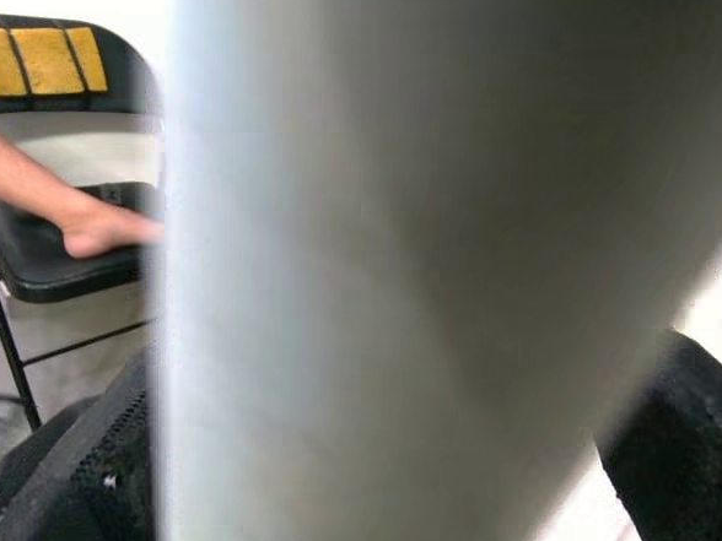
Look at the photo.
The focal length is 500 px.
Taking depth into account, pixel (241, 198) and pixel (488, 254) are 4.2 cm apart.
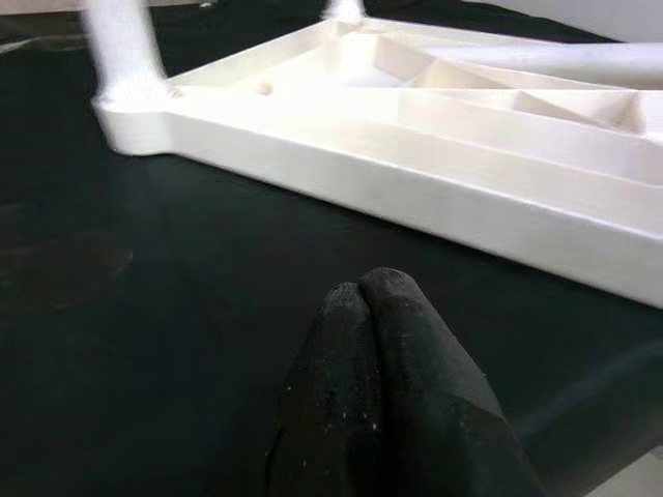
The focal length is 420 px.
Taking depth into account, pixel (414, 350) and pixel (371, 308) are 1.7 cm apart.
